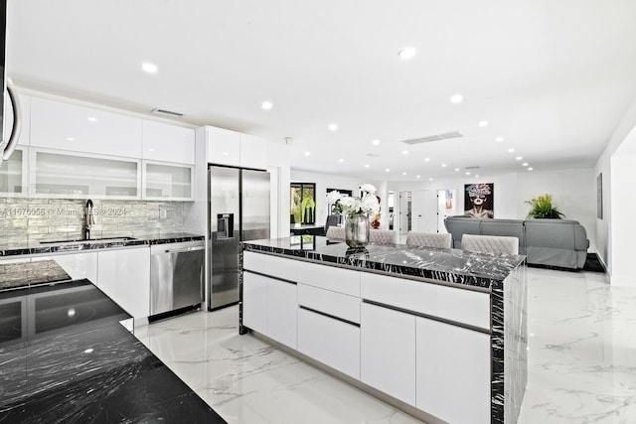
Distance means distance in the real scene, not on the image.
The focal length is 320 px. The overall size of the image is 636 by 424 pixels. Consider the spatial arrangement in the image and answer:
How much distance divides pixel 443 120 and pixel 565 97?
133cm

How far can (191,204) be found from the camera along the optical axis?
4242mm

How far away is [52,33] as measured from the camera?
223 centimetres

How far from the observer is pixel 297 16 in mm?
2059

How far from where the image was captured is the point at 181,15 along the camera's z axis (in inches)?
80.6

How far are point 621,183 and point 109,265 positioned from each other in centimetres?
740

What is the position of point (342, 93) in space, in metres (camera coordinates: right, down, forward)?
(0.26, -1.26, 3.41)

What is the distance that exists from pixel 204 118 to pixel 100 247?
2.03 metres

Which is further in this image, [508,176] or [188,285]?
[508,176]

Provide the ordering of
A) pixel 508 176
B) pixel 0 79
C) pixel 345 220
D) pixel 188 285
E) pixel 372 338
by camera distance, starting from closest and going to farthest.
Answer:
pixel 0 79 → pixel 372 338 → pixel 345 220 → pixel 188 285 → pixel 508 176

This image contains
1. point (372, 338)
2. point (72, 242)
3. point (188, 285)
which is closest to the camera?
point (372, 338)

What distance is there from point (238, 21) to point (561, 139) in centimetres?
599

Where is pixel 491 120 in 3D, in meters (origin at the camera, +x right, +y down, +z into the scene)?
(2.40, -1.27, 4.44)

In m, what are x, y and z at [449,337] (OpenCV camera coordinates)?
(0.71, 0.67, 1.73)

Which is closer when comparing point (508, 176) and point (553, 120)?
point (553, 120)

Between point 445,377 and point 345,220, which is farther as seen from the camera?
point 345,220

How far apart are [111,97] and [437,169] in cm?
856

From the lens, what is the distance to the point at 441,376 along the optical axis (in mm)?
1763

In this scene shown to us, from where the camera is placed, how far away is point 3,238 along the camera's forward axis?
3117mm

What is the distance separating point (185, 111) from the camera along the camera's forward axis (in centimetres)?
396

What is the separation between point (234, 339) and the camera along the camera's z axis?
312 centimetres

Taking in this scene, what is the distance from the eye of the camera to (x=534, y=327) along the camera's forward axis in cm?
343

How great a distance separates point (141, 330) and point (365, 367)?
8.17 ft
